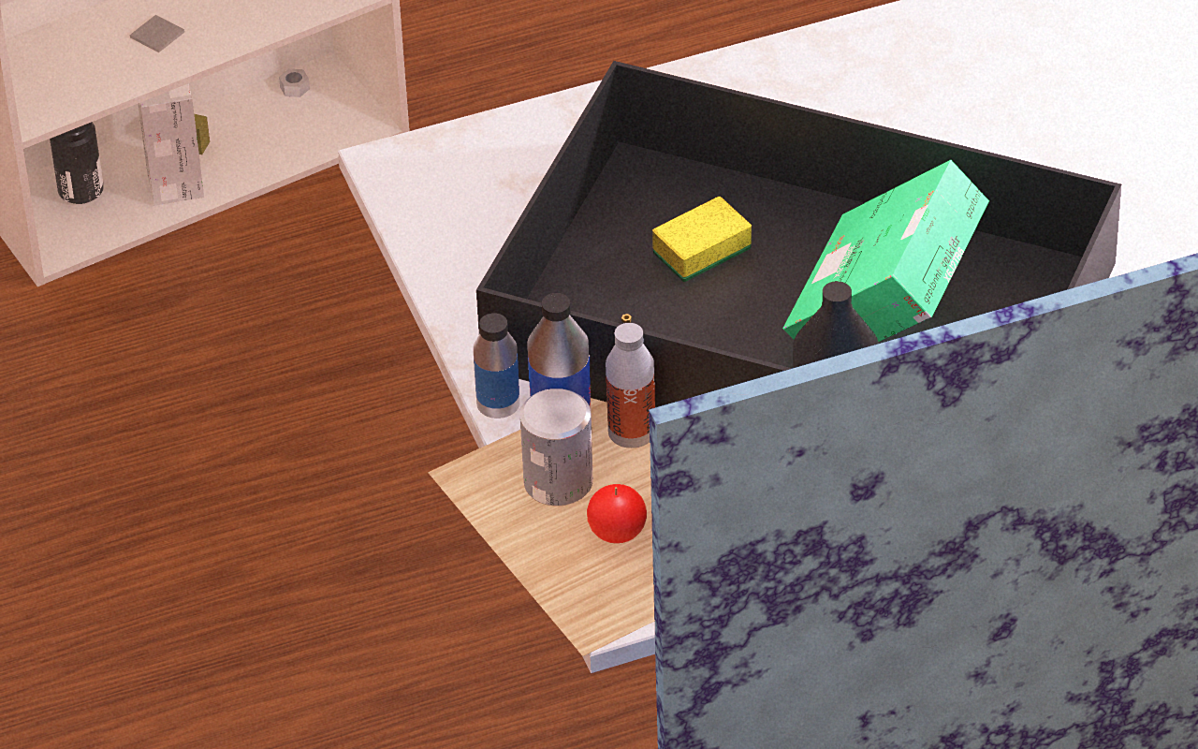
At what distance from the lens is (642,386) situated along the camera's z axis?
4.60 m

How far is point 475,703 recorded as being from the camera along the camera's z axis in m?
5.52

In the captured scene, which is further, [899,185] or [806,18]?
[806,18]

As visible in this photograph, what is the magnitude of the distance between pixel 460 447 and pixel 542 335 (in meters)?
1.29

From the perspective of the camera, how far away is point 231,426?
19.288ft

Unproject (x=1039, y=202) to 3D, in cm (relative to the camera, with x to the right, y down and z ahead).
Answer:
(48.9, -19.1, 482.2)

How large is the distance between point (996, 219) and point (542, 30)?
169.9 centimetres

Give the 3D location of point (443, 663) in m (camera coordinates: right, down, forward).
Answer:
(-0.200, 0.370, 5.568)

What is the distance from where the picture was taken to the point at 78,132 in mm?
6091

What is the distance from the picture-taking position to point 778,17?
645.0cm

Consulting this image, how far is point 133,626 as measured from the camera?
562.7 cm

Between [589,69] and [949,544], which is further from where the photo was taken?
[589,69]

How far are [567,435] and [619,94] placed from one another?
1.887 ft

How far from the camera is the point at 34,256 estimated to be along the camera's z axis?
604.2 centimetres

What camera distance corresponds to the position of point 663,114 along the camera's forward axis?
16.247 feet

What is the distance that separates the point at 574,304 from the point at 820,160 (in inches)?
13.13

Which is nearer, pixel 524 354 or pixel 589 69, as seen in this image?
pixel 524 354
